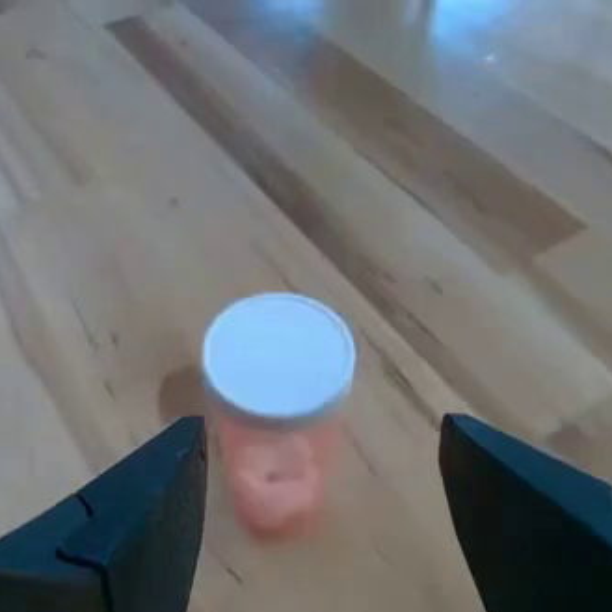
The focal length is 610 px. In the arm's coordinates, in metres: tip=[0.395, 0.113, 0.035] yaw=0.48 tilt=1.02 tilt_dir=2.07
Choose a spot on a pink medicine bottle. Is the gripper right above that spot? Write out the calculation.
Pink medicine bottle: pixel (278, 346)
Spot straight below the gripper: (335, 439)
Gap right in the picture ≈ -0.009 m
Gap up in the picture ≈ 0.010 m
Picture right, in the arm's axes = (cos(yaw), sin(yaw)) = (cos(0.48), sin(0.48)) = (0.887, 0.462)
Picture up, in the arm's axes = (-sin(yaw), cos(yaw)) = (-0.462, 0.887)
Move = gap right * picture right + gap up * picture up = -0.009 * (0.887, 0.462) + 0.010 * (-0.462, 0.887) = (-0.013, 0.005) m
New position = tip + move = (0.395, 0.113) + (-0.013, 0.005) = (0.382, 0.118) m
Length of the move = sqrt((-0.013)^2 + 0.005^2) = 0.014 m
Lined up (within 0.02 m)? 0.014 < 0.02, so yes
